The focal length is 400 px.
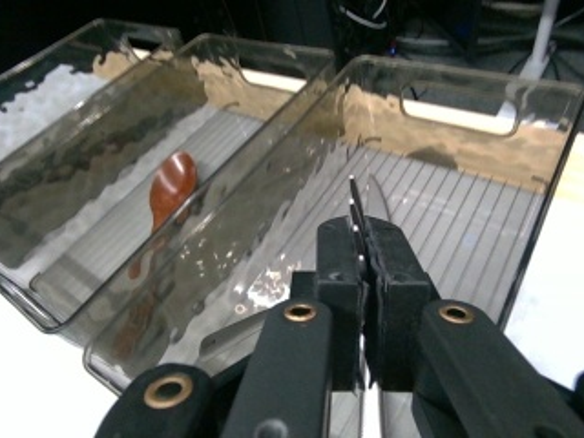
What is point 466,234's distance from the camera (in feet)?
0.86

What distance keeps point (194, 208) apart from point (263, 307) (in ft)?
0.26

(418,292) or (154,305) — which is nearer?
(418,292)

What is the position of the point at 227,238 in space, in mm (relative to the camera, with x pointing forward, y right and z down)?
(258, -41, 12)

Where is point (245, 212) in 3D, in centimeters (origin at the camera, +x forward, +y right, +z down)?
(26.3, -3.0, -0.4)

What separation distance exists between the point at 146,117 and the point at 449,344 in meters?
0.37

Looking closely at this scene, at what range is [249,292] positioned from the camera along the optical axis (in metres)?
0.27

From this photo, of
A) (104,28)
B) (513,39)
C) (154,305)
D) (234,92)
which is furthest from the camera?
(513,39)

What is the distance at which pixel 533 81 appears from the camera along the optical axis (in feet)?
0.74

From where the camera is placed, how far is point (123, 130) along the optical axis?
0.36 m

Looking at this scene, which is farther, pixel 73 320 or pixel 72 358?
pixel 72 358

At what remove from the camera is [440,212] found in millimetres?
278

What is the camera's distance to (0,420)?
0.851 feet

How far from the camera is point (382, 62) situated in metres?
0.28

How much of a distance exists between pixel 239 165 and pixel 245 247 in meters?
0.06

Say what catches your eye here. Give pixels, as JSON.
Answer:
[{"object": "thin metal utensil", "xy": [358, 207]}]

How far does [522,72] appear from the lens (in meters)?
1.34

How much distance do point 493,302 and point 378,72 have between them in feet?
0.59
